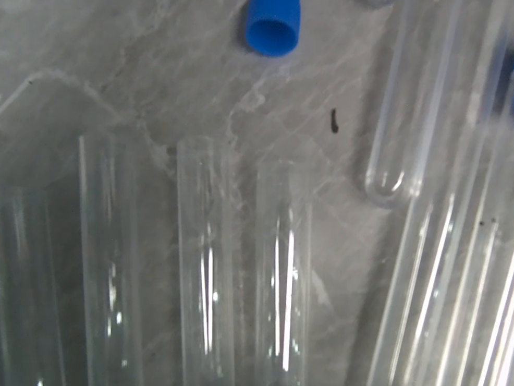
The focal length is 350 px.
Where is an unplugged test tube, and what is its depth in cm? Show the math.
Position in the image: (205, 180)
Opposite edges: (182, 334), (234, 332)
Apparent span = √((234 - 182)² + (334 - 332)²) = 52 px
Physical span ≈ 1.6 cm
Distance from the camera = focal length × physical span / apparent span = 350 × 1.6 / 52 = 10.8 cm
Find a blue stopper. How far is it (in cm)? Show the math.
Position in the image: (274, 2)
Opposite edges: (247, 6), (301, 11)
Apparent span = √((301 - 247)² + (11 - 6)²) = 54 px
Physical span ≈ 1.5 cm
Distance from the camera = focal length × physical span / apparent span = 350 × 1.5 / 54 = 9.7 cm
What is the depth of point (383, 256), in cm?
10.4
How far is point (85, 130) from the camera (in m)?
0.11
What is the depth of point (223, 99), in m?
0.11
